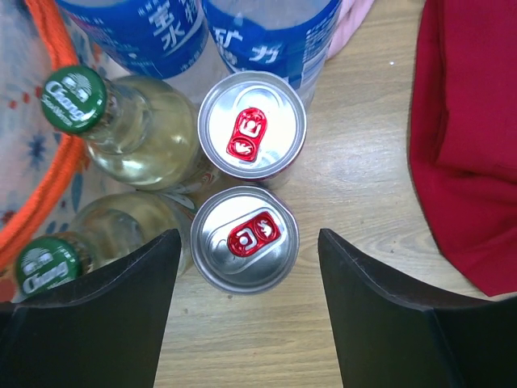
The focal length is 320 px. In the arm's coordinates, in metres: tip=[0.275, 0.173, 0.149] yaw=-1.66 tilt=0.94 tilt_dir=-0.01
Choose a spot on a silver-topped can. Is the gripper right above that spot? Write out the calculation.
Silver-topped can: pixel (245, 236)
Where the gripper would land: (247, 237)
Offset right in the picture ≈ -0.001 m
Offset up in the picture ≈ 0.001 m
Picture right, in the arm's axes = (cos(yaw), sin(yaw)) = (cos(-1.66), sin(-1.66)) = (-0.089, -0.996)
Picture up, in the arm's axes = (-sin(yaw), cos(yaw)) = (0.996, -0.089)
Move = offset right × picture right + offset up × picture up = -0.001 × (-0.089, -0.996) + 0.001 × (0.996, -0.089) = (0.001, 0.001) m
Target = tip + move = (0.275, 0.173) + (0.001, 0.001) = (0.276, 0.174) m
Length of the move = √(0.001² + 0.001²) = 0.001 m
Lined up (within 0.02 m)? 0.001 < 0.02, so yes
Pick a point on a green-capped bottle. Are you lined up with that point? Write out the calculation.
Green-capped bottle: pixel (137, 124)
Where the gripper would land: (247, 237)
Offset right in the picture ≈ -0.050 m
Offset up in the picture ≈ 0.054 m
Picture right, in the arm's axes = (cos(yaw), sin(yaw)) = (cos(-1.66), sin(-1.66)) = (-0.089, -0.996)
Picture up, in the arm's axes = (-sin(yaw), cos(yaw)) = (0.996, -0.089)
Move = offset right × picture right + offset up × picture up = -0.050 × (-0.089, -0.996) + 0.054 × (0.996, -0.089) = (0.058, 0.045) m
Target = tip + move = (0.275, 0.173) + (0.058, 0.045) = (0.333, 0.218) m
Length of the move = √(0.058² + 0.045²) = 0.073 m
Lined up (within 0.02 m)? 0.073 ≥ 0.02, so no
